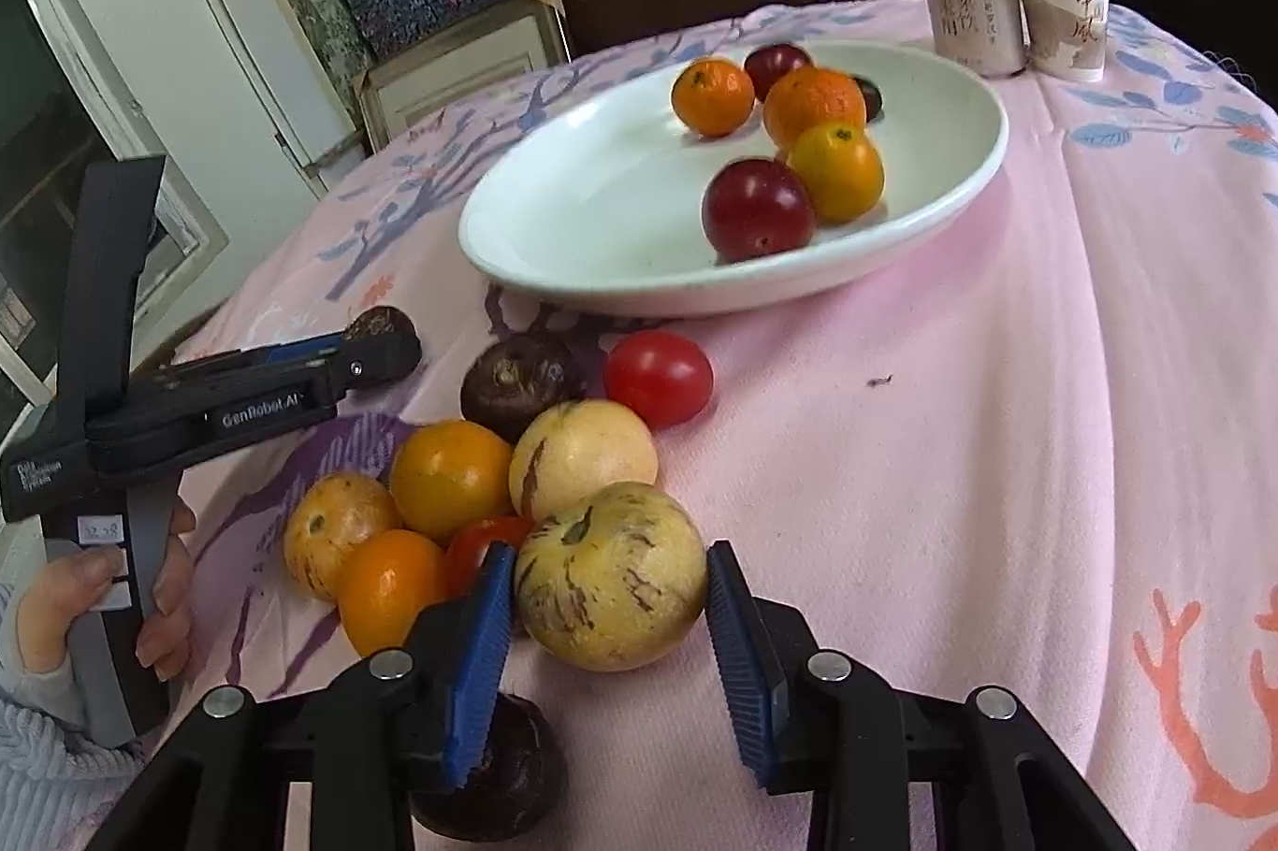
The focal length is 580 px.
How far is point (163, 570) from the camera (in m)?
0.152
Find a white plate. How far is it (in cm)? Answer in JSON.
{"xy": [590, 214], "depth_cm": 27.4}
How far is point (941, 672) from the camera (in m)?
0.098
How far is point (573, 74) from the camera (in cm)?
51.1
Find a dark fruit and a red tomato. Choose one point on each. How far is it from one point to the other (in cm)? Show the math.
Dark fruit: at (517, 785), depth ≈ 10.1 cm
Red tomato: at (658, 375), depth ≈ 16.0 cm
Difference in the image plane ≈ 9.4 cm
Depth difference = 16.0 - 10.1 = 5.9 cm
Straight-line distance = sqrt(difference in the image plane^2 + depth difference^2) = sqrt(9.4^2 + 5.9^2) = 11.1 cm
